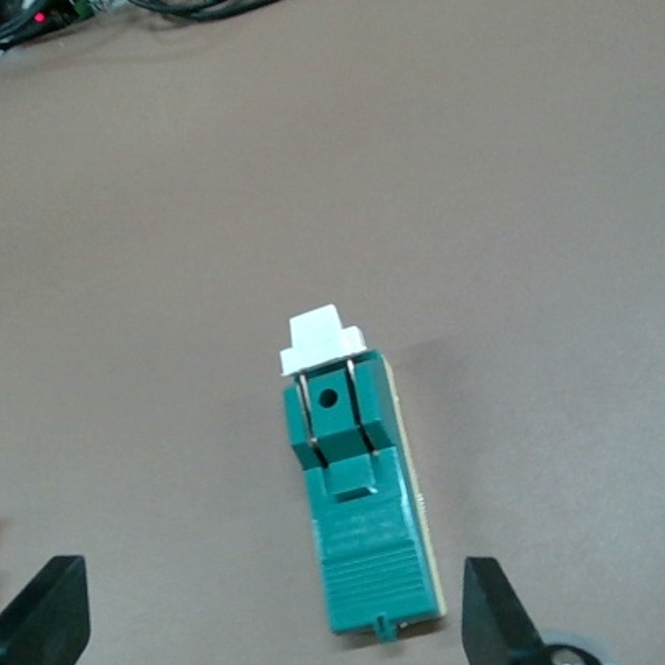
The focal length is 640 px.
Teleop here, how wide is the dark-green load switch so I can set the jaws?
Answer: 4.5 cm
What is the longest dimension of the dark-green load switch?
Answer: 14.1 cm
Camera distance of the dark-green load switch?
Answer: 27.0 cm
